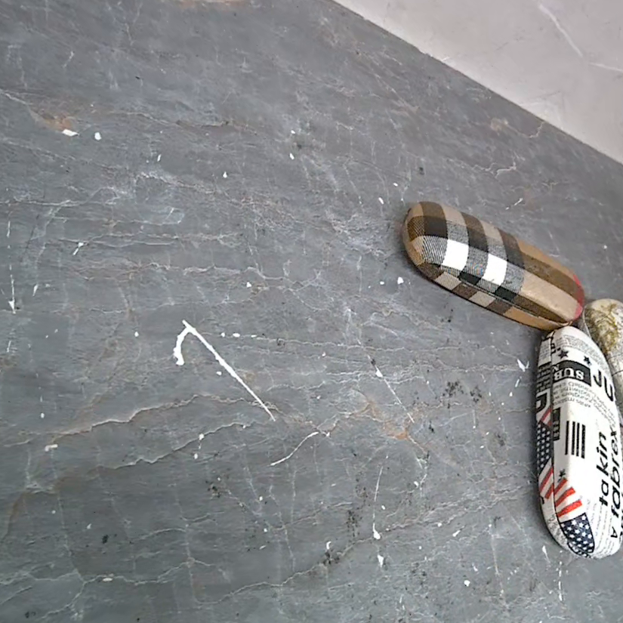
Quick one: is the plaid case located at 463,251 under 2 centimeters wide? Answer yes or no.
No

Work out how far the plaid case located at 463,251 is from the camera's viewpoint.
34.9 centimeters

